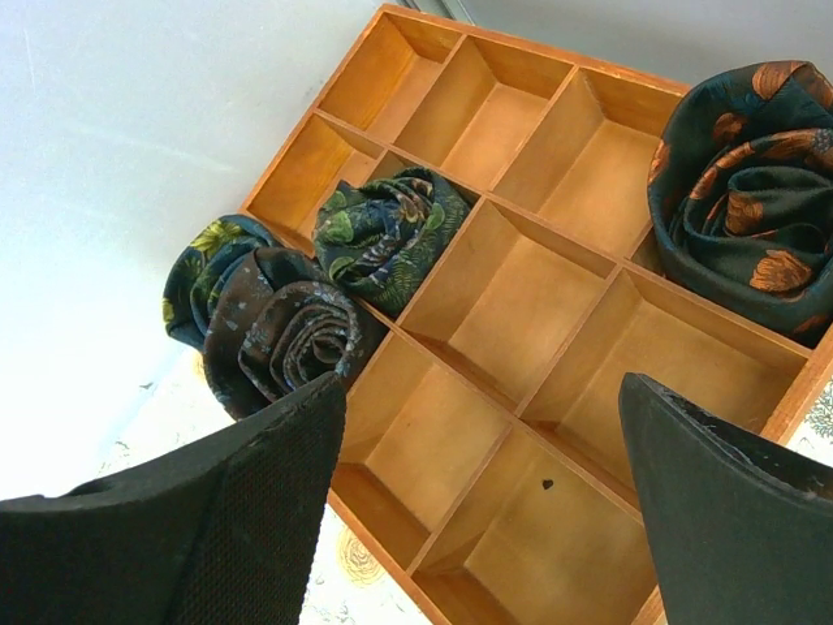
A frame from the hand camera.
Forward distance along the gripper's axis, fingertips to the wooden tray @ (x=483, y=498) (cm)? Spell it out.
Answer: two centimetres
